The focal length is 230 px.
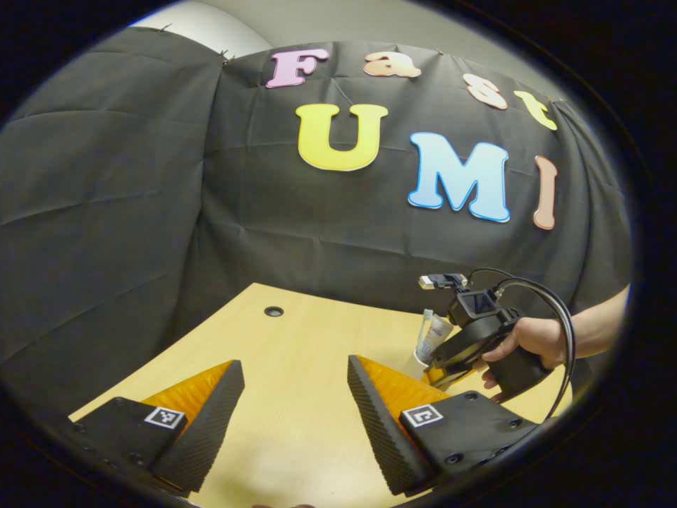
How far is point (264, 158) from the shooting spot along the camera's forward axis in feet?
2.763

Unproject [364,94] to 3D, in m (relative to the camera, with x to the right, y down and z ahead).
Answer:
(0.152, -0.761, 0.728)

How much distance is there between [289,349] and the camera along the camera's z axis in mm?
499

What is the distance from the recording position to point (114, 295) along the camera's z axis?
0.540 m

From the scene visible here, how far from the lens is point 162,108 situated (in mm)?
553

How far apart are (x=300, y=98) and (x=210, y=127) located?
50.2 cm

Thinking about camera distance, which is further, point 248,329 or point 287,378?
point 248,329

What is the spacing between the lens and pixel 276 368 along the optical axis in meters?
0.423

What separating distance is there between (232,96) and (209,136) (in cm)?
28.4

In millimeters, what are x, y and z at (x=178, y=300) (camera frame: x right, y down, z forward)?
(-800, 270, 914)

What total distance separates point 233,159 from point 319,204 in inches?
19.41

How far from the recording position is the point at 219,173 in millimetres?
895

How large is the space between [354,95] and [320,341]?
104.4 centimetres

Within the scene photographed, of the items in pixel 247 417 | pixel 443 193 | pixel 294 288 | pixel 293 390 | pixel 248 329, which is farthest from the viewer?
pixel 294 288

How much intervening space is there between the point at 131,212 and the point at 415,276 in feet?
3.737

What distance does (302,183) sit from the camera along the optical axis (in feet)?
2.739

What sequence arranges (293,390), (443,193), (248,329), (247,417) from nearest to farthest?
1. (247,417)
2. (293,390)
3. (248,329)
4. (443,193)

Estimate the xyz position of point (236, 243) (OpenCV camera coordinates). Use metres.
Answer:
(-0.457, -0.059, 0.943)

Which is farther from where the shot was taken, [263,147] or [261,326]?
[263,147]

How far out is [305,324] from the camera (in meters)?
0.625

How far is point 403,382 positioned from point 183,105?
1.281m

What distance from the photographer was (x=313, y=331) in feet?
1.964

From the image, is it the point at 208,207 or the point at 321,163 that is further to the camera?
the point at 208,207
